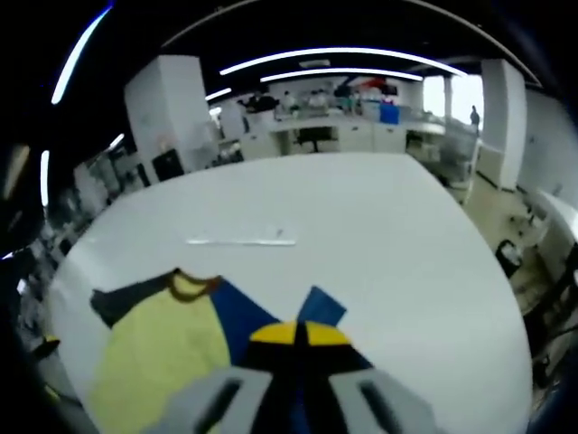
Q1. Depth comparison between point (219, 356) and point (445, 144): which is farther?
A1. point (445, 144)

Q2. Depth comparison between point (448, 287) and point (206, 289): which is farther?
A2. point (206, 289)

Q3. Depth comparison between point (303, 91) and point (209, 258): which is farther?
A3. point (303, 91)

Q4. need distance point (303, 91) to point (206, 289)
Measure in cm. Leave out the unit.
A4. 592.8

Q5. Does point (319, 247) sit beyond the 50 cm mark from the camera?
A5. no

